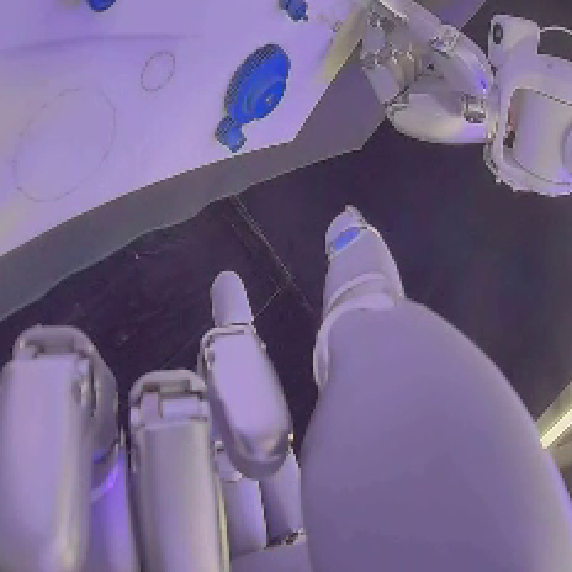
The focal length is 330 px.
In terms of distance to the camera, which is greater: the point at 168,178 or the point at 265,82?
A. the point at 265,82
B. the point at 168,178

B

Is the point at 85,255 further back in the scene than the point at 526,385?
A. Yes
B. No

B

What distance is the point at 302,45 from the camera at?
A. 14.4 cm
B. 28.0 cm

B

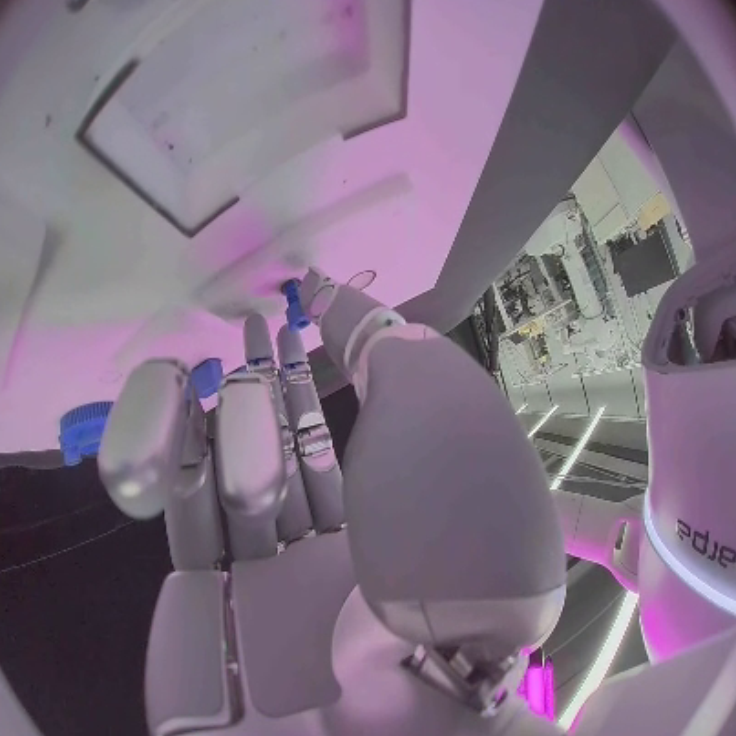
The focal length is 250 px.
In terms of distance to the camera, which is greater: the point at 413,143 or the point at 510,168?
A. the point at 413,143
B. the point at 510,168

B

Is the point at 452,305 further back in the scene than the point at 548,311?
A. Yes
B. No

B

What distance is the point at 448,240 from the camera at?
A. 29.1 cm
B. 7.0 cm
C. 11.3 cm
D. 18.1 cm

D

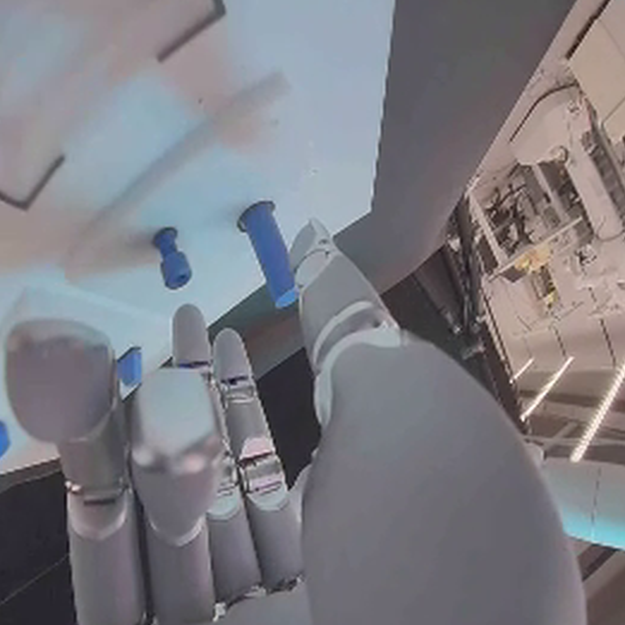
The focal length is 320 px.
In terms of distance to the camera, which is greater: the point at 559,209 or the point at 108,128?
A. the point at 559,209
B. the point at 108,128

A

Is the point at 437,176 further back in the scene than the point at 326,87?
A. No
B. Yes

B

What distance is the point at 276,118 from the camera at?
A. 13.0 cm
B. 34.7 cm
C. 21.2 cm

A

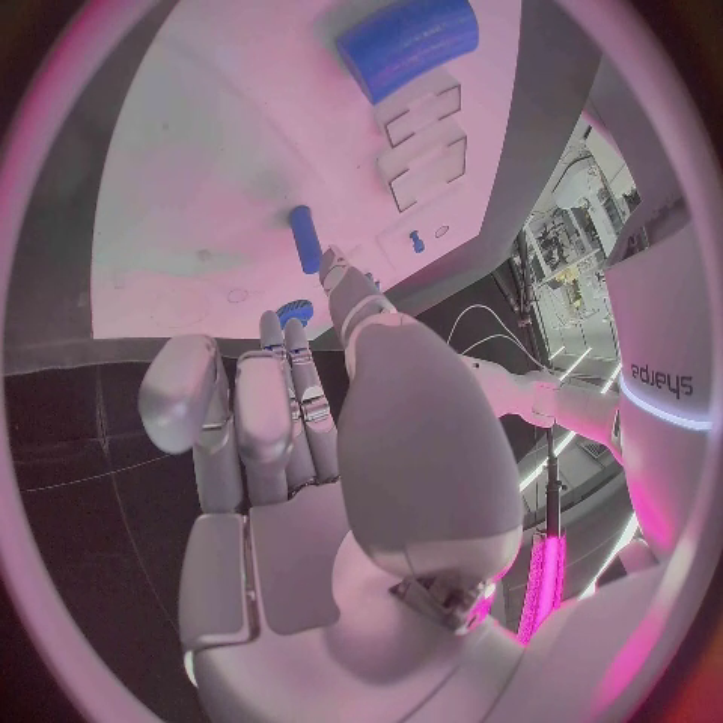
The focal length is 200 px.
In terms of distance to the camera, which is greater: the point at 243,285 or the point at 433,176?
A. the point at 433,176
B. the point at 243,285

B

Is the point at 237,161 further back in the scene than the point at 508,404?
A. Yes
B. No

B

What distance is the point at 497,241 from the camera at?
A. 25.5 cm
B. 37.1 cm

B

